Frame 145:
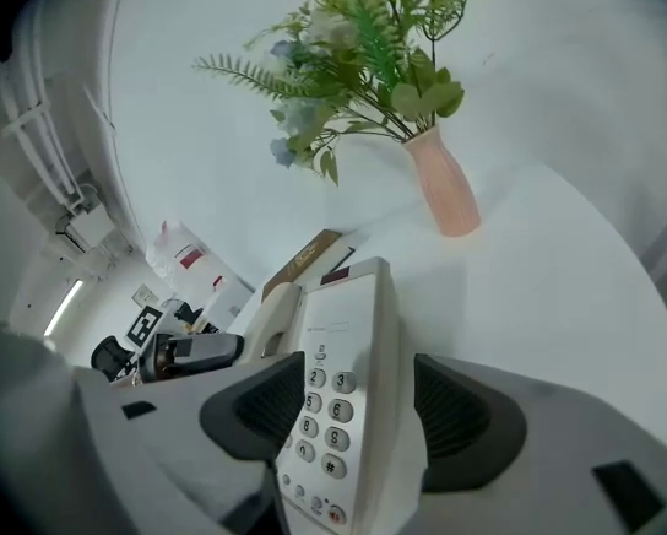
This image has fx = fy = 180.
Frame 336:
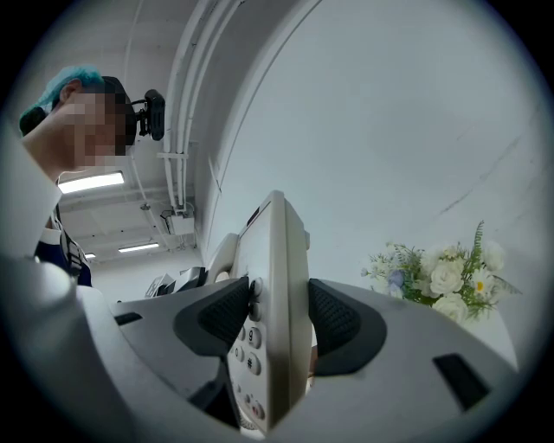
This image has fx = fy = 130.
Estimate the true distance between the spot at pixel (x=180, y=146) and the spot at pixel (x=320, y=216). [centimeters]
The distance of the spot at pixel (x=180, y=146) from the spot at pixel (x=320, y=216) is about 173 cm.
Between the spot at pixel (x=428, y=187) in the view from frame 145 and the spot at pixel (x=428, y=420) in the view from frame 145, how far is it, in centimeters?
The estimated distance from the spot at pixel (x=428, y=187) in the view from frame 145 to the spot at pixel (x=428, y=420) in the view from frame 145 is 21 cm.
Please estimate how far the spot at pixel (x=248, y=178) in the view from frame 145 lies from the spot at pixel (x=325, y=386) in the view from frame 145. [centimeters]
Between the spot at pixel (x=248, y=178) in the view from frame 145 and the spot at pixel (x=325, y=386) in the view from frame 145, the distance is 54 cm.
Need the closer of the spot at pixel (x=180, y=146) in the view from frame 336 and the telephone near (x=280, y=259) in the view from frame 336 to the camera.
For the spot at pixel (x=180, y=146) in the view from frame 336 versus the telephone near (x=280, y=259) in the view from frame 336, closer to the camera is the telephone near (x=280, y=259) in the view from frame 336.
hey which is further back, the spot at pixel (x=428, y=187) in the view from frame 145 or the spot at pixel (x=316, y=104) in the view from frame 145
From the camera's viewpoint, the farther of the spot at pixel (x=428, y=187) in the view from frame 145 and the spot at pixel (x=316, y=104) in the view from frame 145 is the spot at pixel (x=428, y=187) in the view from frame 145.
